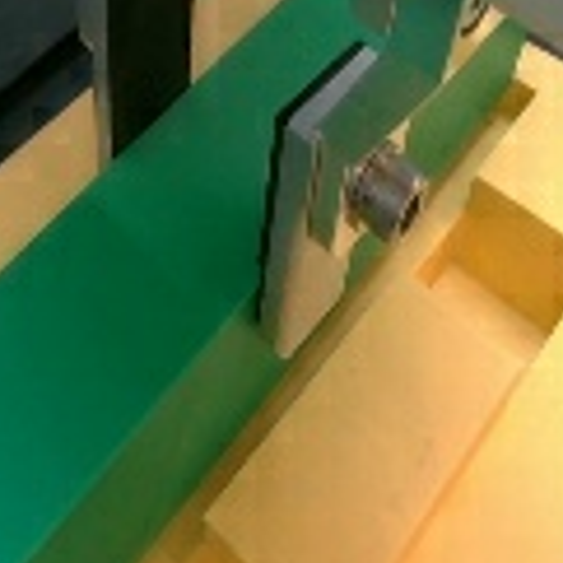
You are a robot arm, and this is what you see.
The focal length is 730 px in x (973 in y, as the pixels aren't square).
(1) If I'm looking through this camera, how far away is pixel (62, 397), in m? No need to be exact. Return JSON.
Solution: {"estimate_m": 0.11}
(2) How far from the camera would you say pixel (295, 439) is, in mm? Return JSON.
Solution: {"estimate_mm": 159}
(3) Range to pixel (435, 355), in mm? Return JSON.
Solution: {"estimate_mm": 172}
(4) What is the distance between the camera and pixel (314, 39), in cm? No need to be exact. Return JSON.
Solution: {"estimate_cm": 17}
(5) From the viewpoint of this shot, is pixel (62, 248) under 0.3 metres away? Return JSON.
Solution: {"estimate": true}
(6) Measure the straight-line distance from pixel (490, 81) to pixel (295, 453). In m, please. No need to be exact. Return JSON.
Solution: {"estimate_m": 0.10}
